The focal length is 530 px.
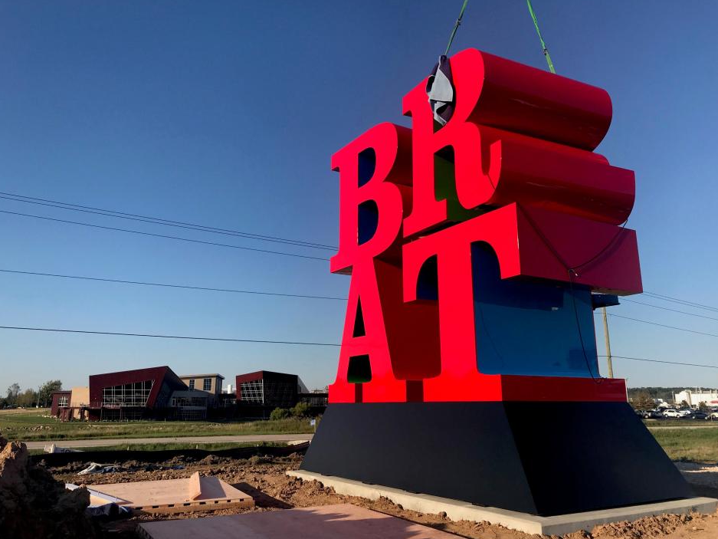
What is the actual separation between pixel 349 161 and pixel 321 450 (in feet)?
32.1

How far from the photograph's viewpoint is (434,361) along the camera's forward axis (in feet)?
53.0

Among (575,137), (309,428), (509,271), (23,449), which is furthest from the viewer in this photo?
(309,428)

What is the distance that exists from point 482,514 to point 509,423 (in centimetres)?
188

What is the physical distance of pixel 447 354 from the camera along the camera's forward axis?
43.6 feet

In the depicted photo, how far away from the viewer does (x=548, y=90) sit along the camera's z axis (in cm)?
1367

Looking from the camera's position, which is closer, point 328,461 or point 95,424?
point 328,461

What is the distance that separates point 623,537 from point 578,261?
20.1ft

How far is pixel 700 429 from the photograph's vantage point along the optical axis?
5191 centimetres

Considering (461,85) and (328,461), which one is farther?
(328,461)

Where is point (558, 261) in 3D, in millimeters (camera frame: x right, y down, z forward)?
(4753, -183, 12599)

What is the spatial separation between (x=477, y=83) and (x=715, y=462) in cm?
2175

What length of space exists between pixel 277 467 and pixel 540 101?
16.0 meters

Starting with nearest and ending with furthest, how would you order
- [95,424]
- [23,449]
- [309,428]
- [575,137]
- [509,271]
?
[23,449] → [509,271] → [575,137] → [309,428] → [95,424]

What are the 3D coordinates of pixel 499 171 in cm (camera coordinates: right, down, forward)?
(325, -227, 1224)

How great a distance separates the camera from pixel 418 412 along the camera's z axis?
13661 millimetres

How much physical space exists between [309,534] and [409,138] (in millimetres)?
11927

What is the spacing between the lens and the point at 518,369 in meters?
12.6

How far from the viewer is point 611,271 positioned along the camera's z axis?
44.6ft

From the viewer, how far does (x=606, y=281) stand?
13.4 metres

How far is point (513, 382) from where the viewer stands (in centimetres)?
1173

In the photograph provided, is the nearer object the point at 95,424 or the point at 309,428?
the point at 309,428

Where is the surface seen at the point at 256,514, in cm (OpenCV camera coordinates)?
(-208, 495, 1073)
